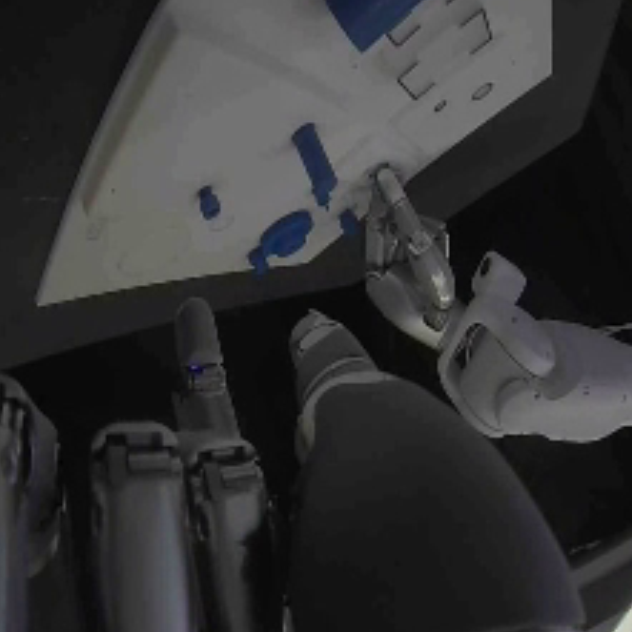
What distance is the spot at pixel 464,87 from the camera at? 31.2 centimetres
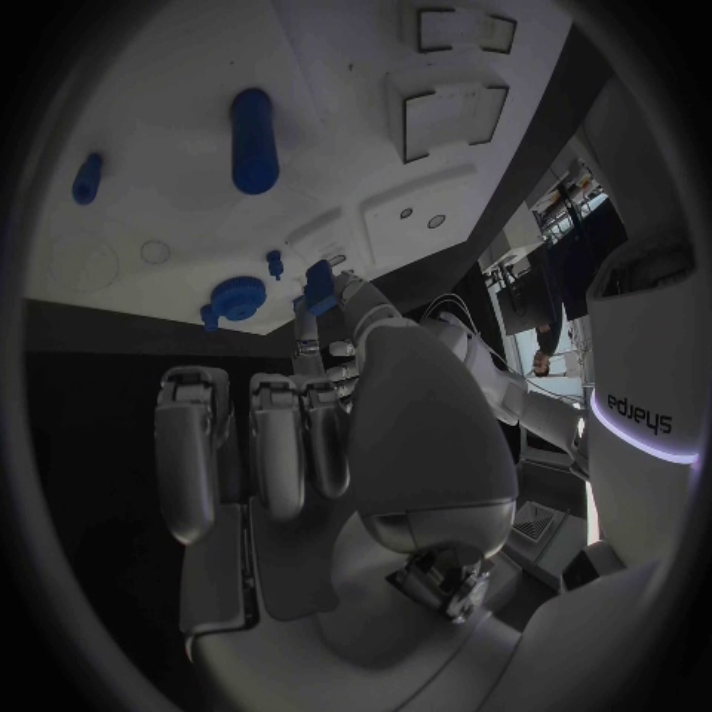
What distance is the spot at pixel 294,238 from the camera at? 15.7 centimetres
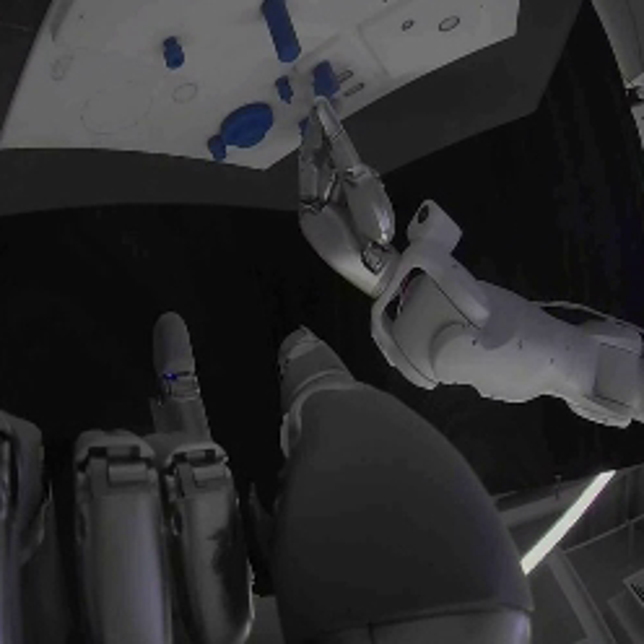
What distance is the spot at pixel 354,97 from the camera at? 41.1 centimetres
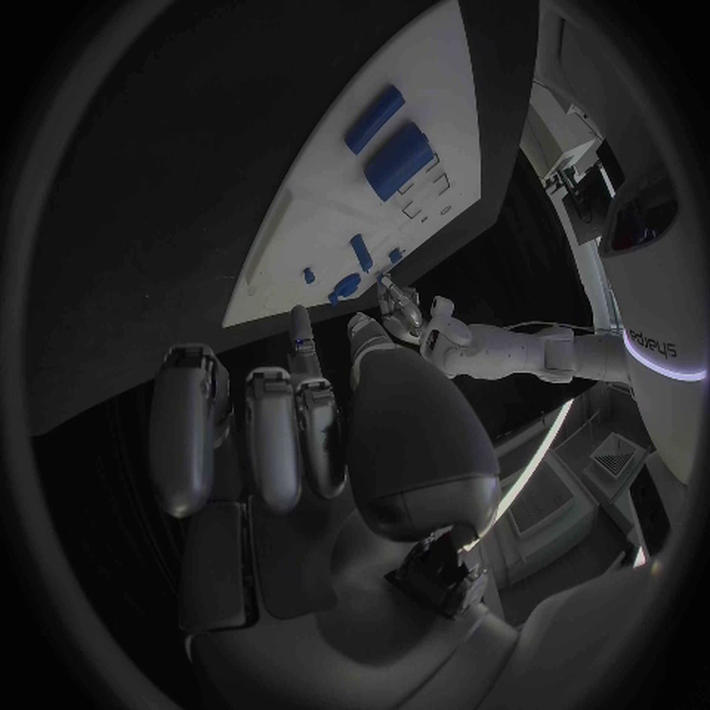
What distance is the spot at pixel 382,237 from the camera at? 30.5 centimetres
